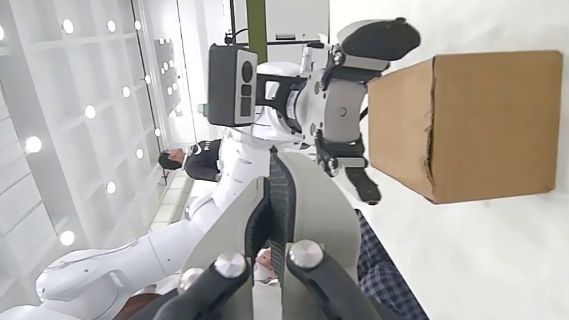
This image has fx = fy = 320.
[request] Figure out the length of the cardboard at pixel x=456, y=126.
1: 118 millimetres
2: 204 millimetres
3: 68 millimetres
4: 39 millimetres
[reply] 1: 118 millimetres
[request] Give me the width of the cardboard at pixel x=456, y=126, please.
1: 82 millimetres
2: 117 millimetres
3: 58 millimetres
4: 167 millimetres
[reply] 1: 82 millimetres
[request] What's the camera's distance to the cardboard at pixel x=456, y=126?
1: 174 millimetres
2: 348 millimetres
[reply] 1: 174 millimetres
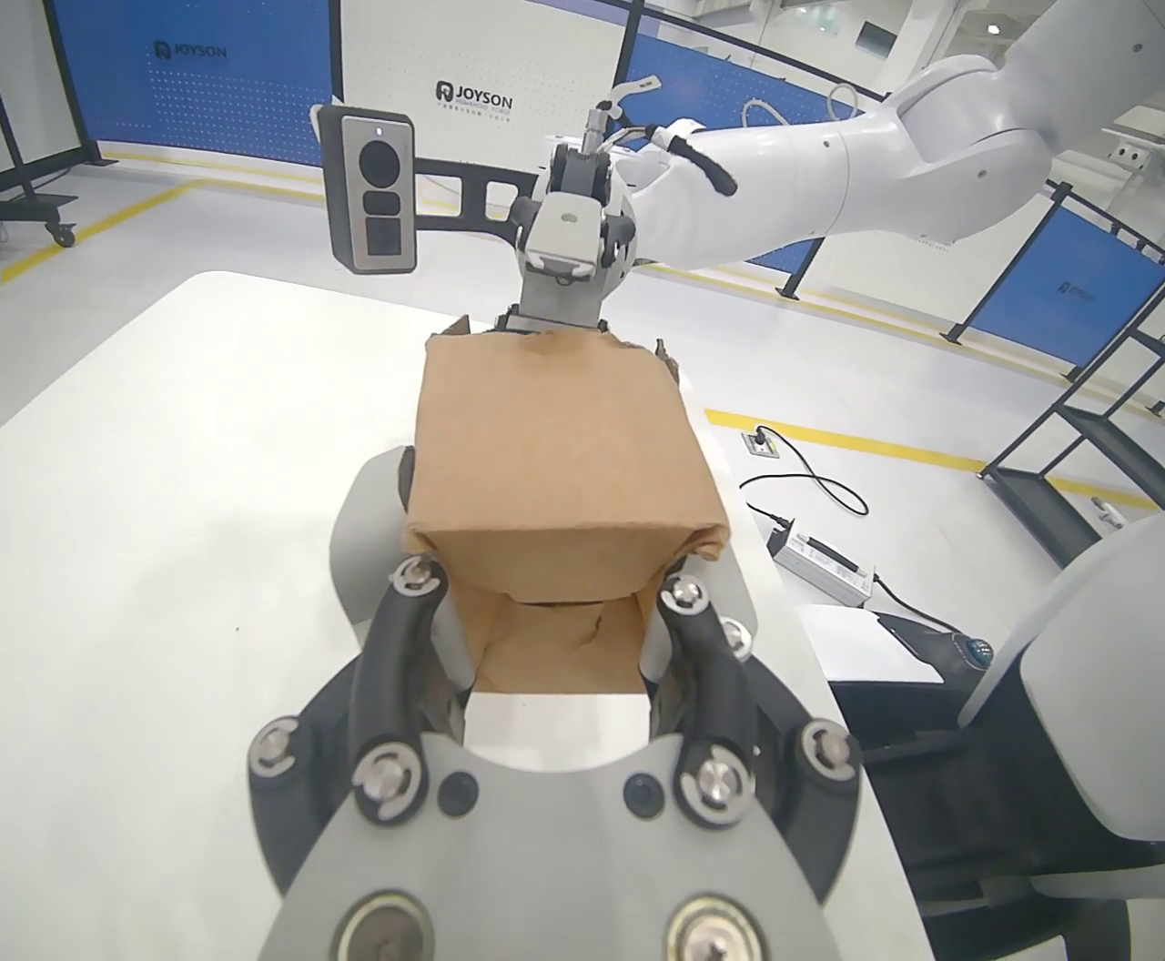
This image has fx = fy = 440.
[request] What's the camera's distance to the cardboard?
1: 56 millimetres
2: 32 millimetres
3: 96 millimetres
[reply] 3: 96 millimetres
